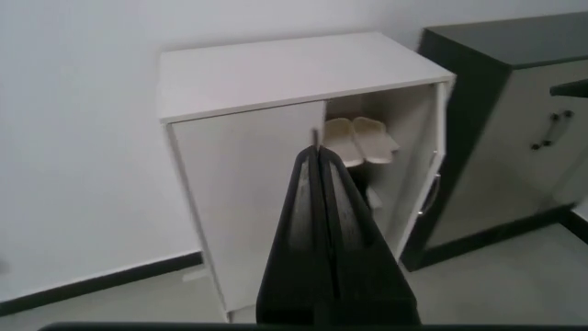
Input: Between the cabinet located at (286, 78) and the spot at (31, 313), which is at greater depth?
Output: The spot at (31, 313)
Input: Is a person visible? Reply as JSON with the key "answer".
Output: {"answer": "no"}
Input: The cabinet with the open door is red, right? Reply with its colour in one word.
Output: White
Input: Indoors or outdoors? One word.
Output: Indoors
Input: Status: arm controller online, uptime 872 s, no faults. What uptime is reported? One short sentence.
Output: The reported uptime is 872 s.
